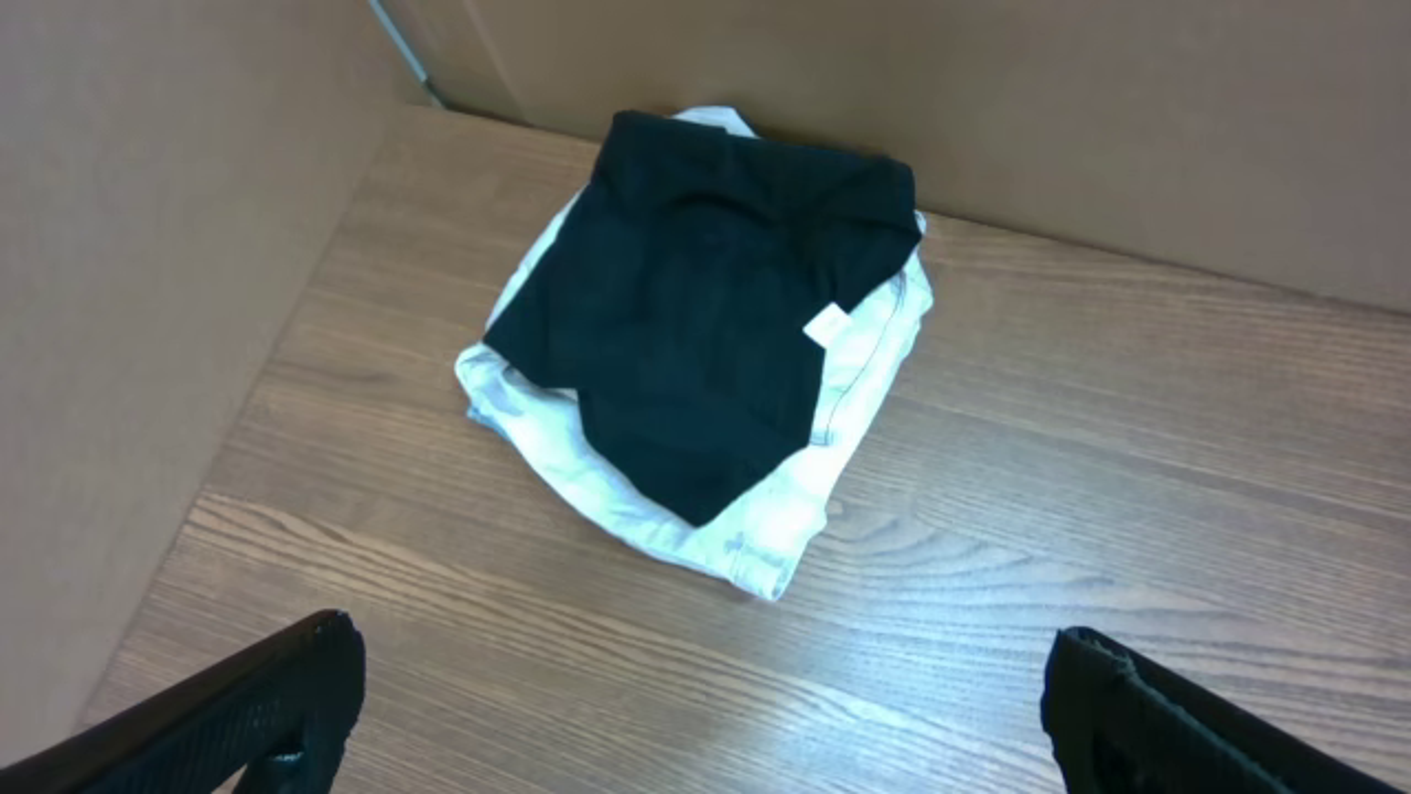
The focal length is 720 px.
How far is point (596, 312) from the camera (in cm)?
46.1
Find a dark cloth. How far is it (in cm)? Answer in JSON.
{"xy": [733, 232], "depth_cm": 47.9}
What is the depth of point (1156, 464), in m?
0.510
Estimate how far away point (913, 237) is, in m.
0.479
